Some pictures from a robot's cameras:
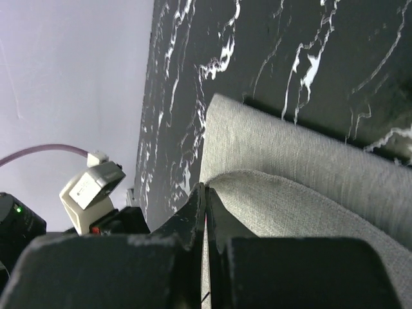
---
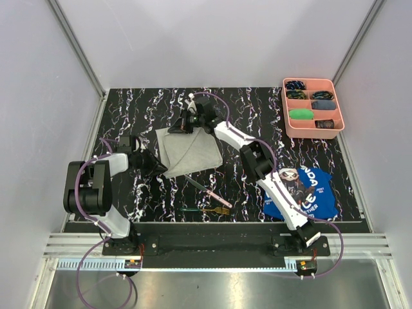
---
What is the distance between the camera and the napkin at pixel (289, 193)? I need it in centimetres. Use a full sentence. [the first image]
Along the camera's viewing axis, the napkin at pixel (289, 193) is 13 cm out.

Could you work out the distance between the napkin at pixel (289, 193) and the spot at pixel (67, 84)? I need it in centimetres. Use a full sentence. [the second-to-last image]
The distance from the napkin at pixel (289, 193) to the spot at pixel (67, 84) is 47 cm.

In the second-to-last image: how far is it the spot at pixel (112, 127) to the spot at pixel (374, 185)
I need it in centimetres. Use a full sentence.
The direct distance between the spot at pixel (112, 127) and the spot at pixel (374, 185) works out to 53 cm.

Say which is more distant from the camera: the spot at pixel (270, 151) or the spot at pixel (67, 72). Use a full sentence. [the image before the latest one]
Between the spot at pixel (67, 72) and the spot at pixel (270, 151), the one that lies farther from the camera is the spot at pixel (67, 72).

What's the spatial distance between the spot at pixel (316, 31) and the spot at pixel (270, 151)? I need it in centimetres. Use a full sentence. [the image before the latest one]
Measured point to point, the spot at pixel (316, 31) and the spot at pixel (270, 151) are 7 cm apart.

